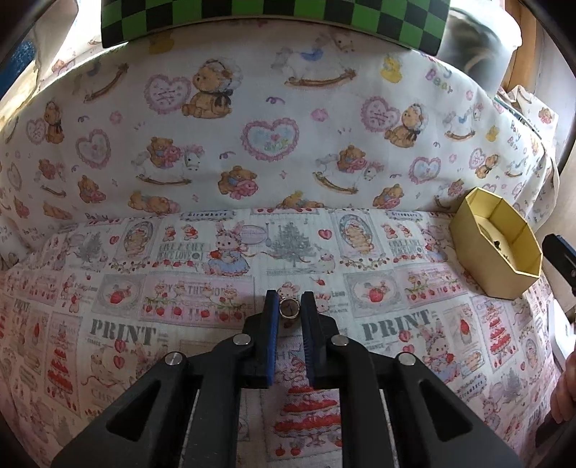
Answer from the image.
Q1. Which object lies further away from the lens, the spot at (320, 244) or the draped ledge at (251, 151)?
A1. The farther one is the spot at (320, 244).

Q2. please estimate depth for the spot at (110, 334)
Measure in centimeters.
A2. 9.3 cm from the camera.

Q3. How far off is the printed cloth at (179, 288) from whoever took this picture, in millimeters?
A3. Maybe 122 mm.

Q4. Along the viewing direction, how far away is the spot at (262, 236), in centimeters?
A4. 15.6 cm or so.

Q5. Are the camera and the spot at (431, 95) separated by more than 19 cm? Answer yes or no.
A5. no

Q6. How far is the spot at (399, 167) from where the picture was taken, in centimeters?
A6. Around 15.3 cm.

